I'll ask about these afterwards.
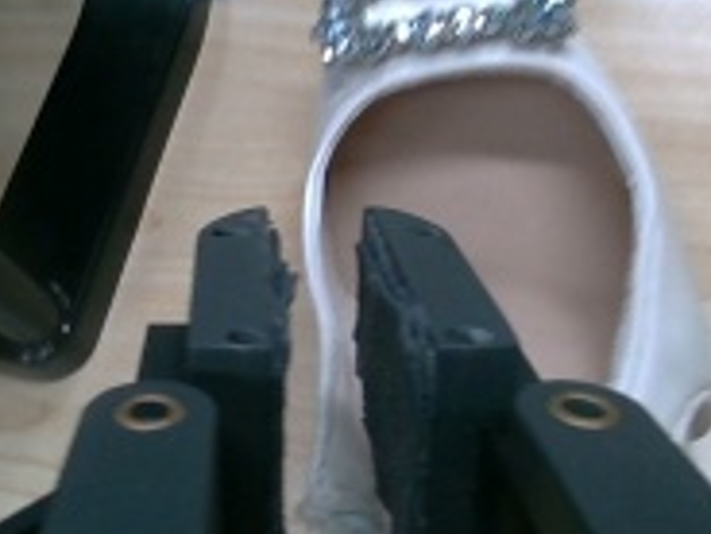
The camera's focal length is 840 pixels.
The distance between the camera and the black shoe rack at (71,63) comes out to 24.8 cm.
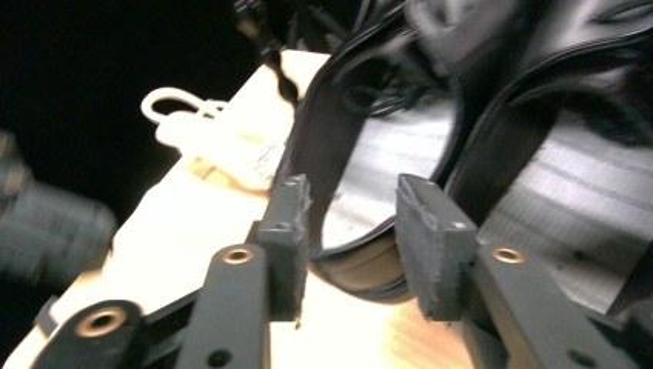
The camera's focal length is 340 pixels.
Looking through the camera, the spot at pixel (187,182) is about 47.5 cm away.
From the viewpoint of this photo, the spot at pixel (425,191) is 9.3 cm away.
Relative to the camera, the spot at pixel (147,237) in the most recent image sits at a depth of 44.2 cm.
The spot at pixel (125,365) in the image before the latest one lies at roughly 21.2 cm from the camera.
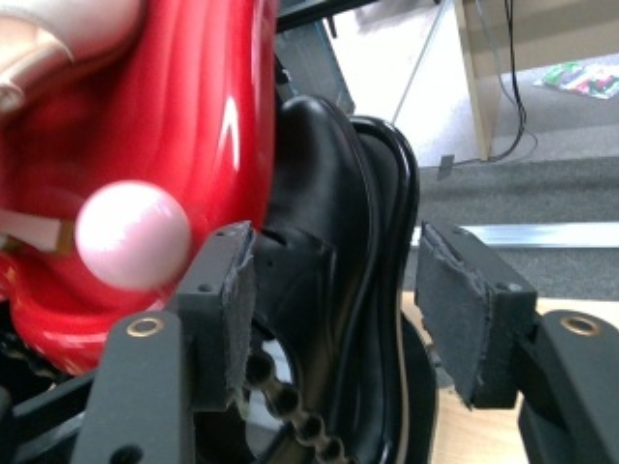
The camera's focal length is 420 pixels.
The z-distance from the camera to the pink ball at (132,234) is 13.5 cm.
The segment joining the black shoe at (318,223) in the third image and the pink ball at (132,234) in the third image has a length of 15.5 cm.
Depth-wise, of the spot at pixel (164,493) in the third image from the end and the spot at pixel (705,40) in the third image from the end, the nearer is the spot at pixel (164,493) in the third image from the end.
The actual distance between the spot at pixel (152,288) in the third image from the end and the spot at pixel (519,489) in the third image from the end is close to 16.4 cm.
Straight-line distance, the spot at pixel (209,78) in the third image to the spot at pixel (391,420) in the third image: 23.2 cm.
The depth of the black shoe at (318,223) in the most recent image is 27.6 cm.
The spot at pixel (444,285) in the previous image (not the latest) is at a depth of 7.6 cm.
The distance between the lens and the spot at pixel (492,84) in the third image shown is 142.4 cm.
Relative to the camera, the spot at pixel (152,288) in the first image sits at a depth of 22.0 cm.
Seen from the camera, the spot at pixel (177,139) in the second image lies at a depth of 43.0 cm.
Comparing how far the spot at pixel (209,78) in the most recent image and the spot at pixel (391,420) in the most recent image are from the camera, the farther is the spot at pixel (391,420) in the most recent image.
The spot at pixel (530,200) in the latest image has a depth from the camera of 137.1 cm.
